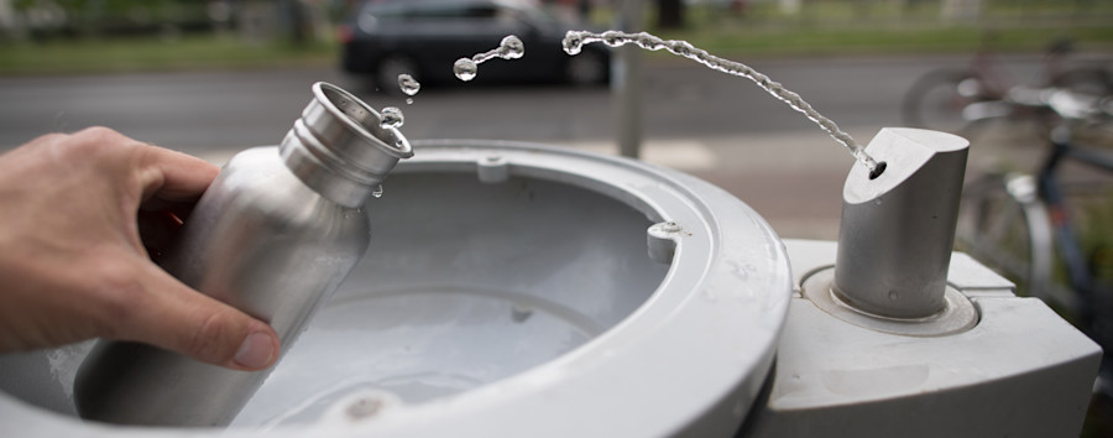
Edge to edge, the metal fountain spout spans 0.057 meters.
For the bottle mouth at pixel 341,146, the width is 0.050 meters.
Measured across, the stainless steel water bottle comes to 0.072 meters.
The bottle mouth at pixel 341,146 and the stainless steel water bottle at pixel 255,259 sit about 0.065 meters from each other.
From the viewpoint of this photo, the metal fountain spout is 0.410 meters away.
